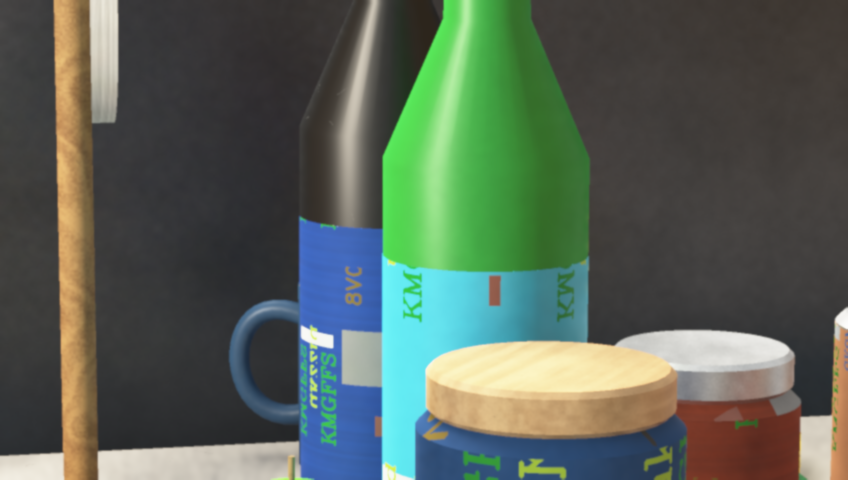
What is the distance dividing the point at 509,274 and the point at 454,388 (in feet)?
0.363

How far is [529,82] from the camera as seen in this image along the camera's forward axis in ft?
2.884

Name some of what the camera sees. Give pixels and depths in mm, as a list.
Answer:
- jar (732, 402): 910 mm

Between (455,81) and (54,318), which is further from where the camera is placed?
(54,318)

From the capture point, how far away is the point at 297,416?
1206 mm

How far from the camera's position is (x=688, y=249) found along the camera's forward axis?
1406 millimetres

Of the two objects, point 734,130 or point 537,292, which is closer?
point 537,292

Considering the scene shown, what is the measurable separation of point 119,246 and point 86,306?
30.3 centimetres

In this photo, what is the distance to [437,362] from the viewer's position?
0.799 meters

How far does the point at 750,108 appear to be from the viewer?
4.593ft

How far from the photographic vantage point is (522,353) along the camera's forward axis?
32.02 inches

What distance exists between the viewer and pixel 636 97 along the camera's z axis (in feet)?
4.542

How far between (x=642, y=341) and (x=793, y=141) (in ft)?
1.591

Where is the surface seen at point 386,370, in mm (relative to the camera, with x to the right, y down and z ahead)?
(-14, 48, 905)

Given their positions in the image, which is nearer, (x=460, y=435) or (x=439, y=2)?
(x=460, y=435)

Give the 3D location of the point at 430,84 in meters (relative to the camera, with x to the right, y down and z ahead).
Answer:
(0.002, -0.056, 0.884)

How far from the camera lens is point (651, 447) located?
76.7 centimetres

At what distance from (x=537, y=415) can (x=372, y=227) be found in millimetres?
226
